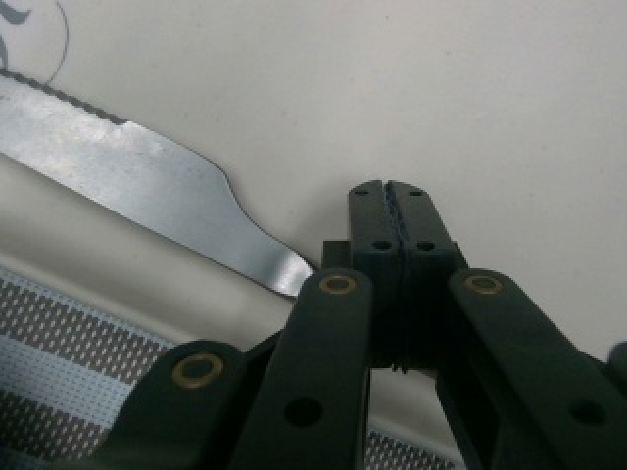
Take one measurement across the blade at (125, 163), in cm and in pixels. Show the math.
Actual span ~ 2.0 cm
Edge pixels: (104, 205), (143, 128)
Apparent span = sqrt((143 - 104)**2 + (205 - 128)**2) = 86 px
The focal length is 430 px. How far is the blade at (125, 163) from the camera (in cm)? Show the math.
Depth = focal length * actual span / apparent span = 430 * 2.0 / 86 = 10.0 cm
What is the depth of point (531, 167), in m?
0.118
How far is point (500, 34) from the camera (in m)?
0.119
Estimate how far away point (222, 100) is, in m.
0.104
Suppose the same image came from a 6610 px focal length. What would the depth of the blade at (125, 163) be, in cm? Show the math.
Depth = focal length * actual span / apparent span = 6610 * 2.0 / 86 = 153.7 cm
